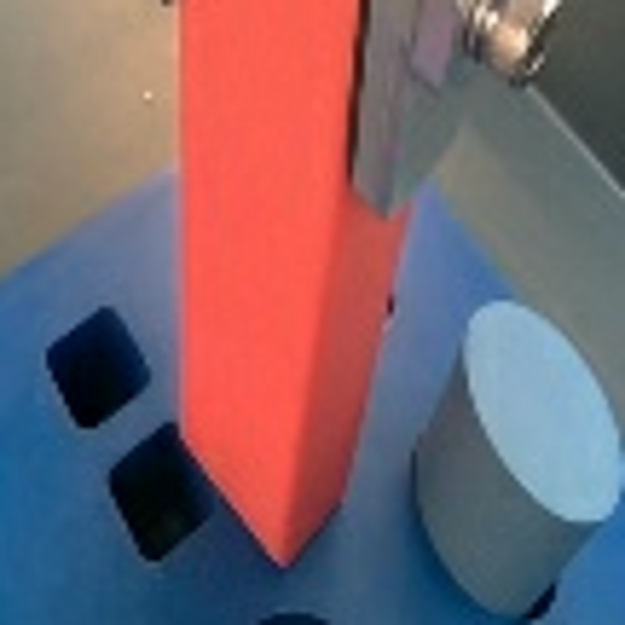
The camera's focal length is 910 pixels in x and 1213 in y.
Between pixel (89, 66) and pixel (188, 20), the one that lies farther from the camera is pixel (89, 66).
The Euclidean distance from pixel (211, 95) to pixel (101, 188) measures 0.19 m.
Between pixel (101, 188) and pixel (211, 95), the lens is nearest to pixel (211, 95).
